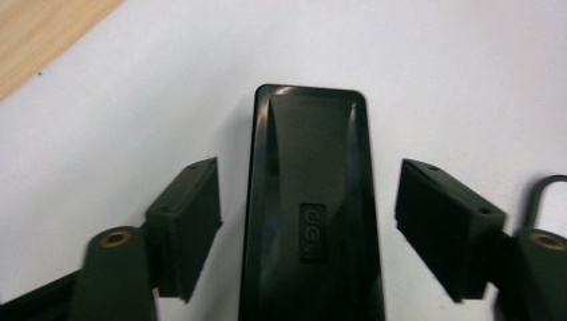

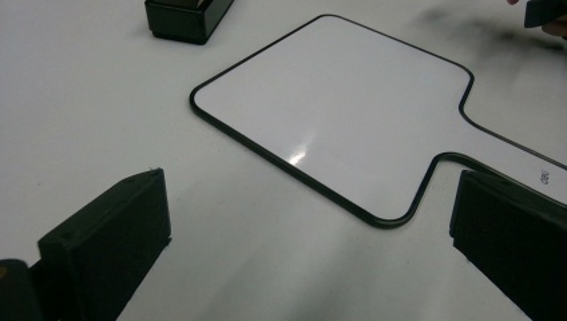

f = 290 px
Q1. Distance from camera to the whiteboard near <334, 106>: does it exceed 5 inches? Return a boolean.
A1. true

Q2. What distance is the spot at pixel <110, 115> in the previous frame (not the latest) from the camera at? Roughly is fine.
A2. Around 6 inches.

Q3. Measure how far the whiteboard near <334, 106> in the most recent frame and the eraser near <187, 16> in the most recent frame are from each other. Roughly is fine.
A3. 6 inches or so.

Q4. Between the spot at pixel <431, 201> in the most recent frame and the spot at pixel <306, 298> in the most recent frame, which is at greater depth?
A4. The spot at pixel <431, 201> in the most recent frame.

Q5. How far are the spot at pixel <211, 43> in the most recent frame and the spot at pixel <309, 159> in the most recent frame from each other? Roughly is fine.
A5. I get 6 inches.

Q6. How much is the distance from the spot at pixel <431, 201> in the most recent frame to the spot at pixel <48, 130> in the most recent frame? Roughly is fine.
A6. Looks like 9 inches.

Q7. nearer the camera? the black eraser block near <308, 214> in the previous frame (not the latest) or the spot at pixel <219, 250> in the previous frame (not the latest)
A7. Looks like the black eraser block near <308, 214> in the previous frame (not the latest).

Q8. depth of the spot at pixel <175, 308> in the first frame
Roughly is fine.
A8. Somewhere near 5 inches.

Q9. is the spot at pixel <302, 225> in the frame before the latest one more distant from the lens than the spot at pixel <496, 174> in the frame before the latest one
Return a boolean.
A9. false

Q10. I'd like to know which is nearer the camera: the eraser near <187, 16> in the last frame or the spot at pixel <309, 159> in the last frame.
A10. It's the spot at pixel <309, 159> in the last frame.

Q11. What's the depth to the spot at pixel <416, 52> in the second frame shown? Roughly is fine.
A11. About 11 inches from the camera.

